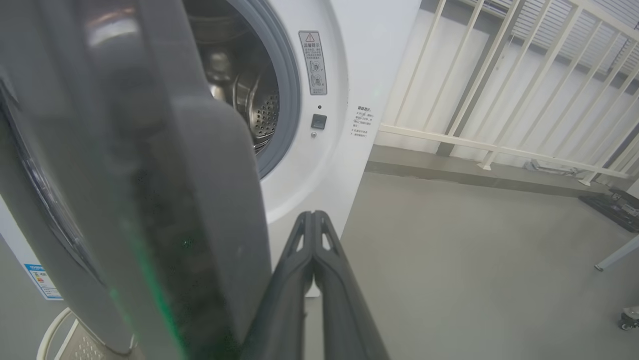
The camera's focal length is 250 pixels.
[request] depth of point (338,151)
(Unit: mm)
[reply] approx. 377 mm
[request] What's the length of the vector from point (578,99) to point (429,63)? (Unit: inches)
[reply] approx. 38.0 in
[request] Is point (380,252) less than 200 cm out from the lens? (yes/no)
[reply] yes
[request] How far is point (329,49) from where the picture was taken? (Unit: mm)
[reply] approx. 311 mm
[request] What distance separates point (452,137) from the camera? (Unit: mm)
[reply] approx. 1341 mm
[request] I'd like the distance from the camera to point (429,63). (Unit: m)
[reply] approx. 1.150 m
